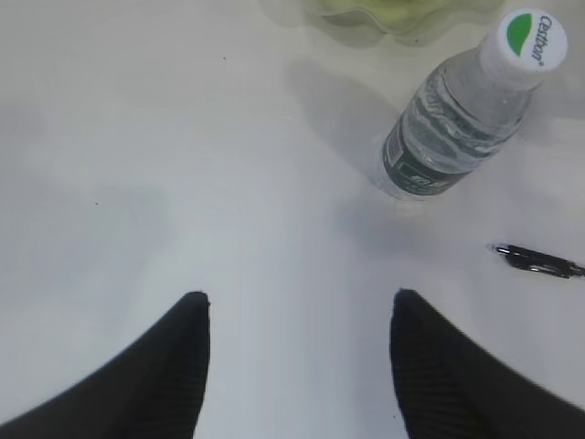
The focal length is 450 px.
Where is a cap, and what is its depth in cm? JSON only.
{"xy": [525, 48], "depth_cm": 19.3}
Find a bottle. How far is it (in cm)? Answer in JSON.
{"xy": [472, 102], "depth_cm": 22.6}
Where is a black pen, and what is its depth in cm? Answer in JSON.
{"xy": [521, 258], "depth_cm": 34.5}
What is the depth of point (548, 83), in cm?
39.0
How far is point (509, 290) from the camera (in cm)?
34.5
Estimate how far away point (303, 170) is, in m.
0.361
